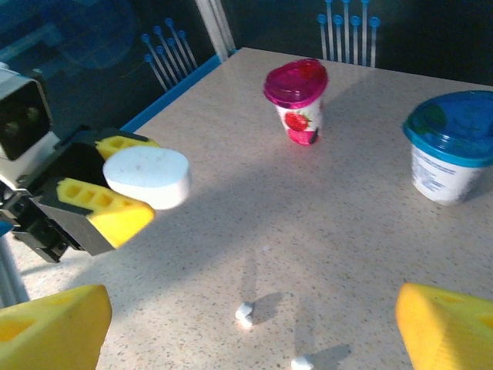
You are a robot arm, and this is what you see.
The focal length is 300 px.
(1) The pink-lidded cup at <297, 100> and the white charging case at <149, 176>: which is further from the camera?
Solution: The pink-lidded cup lies farther out.
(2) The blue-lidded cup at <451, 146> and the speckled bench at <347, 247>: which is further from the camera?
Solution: The speckled bench lies farther out.
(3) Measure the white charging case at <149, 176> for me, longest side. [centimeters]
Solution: I'd put the white charging case at <149, 176> at 6.0 cm.
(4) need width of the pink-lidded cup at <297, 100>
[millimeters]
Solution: Close to 85 mm.
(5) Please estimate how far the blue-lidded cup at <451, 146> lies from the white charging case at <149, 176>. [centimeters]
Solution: Best guess: 28.6 cm.
